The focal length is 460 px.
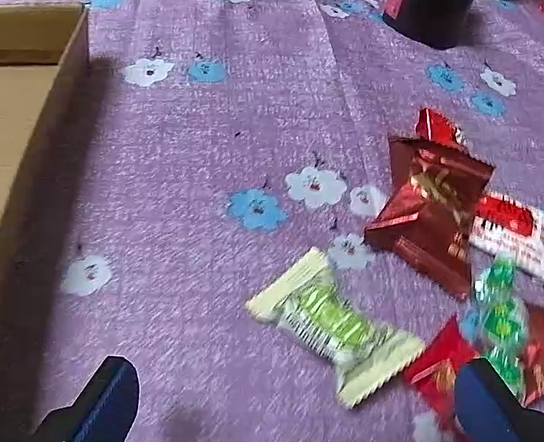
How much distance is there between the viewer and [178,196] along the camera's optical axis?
19.1 centimetres

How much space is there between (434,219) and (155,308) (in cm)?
11.3

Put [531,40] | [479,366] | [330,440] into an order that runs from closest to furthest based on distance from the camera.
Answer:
1. [479,366]
2. [330,440]
3. [531,40]

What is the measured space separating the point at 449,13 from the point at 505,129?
0.087 meters

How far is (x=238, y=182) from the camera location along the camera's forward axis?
0.200 m

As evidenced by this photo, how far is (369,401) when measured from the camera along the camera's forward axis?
15.2 centimetres

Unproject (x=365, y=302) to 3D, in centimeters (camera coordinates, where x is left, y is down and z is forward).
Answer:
(-3.6, 3.2, 17.5)

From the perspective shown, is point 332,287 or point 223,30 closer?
point 332,287

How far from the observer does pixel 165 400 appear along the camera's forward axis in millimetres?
143

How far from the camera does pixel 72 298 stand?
0.158m

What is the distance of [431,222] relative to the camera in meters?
0.176

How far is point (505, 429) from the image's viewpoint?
0.259 ft

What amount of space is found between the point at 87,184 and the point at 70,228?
0.074 feet

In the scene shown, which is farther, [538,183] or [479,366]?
[538,183]

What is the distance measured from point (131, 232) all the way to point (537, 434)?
0.155 meters

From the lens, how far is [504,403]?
86 millimetres

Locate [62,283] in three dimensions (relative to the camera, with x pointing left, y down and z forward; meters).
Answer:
(0.079, 0.023, 0.161)

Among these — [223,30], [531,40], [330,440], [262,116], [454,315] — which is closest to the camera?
[330,440]

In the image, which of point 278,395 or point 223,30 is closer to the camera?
point 278,395

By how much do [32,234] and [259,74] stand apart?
0.144m

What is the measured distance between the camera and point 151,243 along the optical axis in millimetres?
176

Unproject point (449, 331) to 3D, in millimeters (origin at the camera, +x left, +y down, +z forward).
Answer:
(-64, 40, 155)

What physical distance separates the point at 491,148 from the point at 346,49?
4.17 inches
